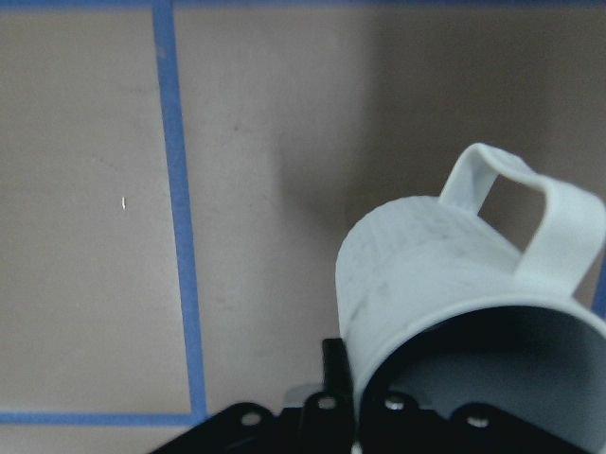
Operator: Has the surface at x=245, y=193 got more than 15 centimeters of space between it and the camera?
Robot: Yes.
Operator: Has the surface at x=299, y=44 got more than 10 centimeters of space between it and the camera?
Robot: Yes.
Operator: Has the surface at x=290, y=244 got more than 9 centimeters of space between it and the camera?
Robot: Yes.
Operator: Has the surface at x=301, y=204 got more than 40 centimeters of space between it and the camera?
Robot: No.
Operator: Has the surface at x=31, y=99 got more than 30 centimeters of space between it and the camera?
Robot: No.
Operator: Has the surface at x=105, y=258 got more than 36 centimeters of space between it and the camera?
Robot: No.
